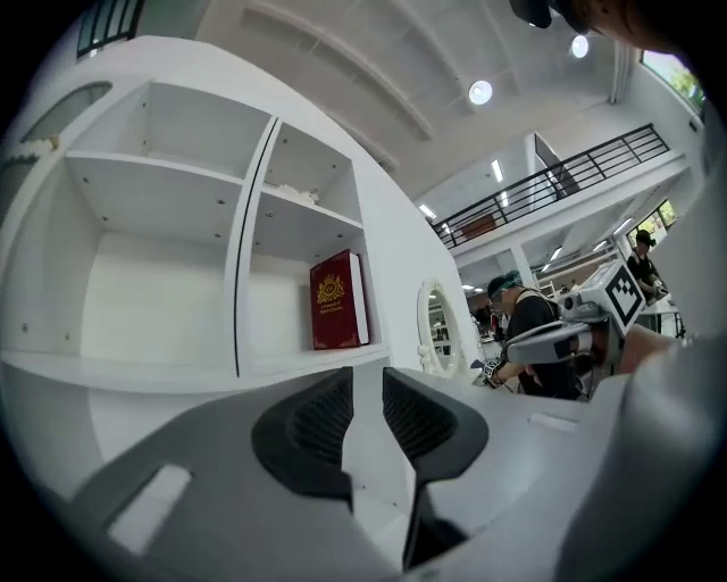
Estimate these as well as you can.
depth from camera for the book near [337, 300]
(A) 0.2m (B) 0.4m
(B)
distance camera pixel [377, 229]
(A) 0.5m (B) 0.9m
(B)
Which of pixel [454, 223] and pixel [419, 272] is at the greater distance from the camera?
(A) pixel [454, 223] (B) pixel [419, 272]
(A)
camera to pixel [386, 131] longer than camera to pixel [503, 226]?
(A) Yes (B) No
(A)
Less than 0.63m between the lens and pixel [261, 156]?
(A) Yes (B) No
(A)
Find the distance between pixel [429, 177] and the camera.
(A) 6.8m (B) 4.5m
(B)
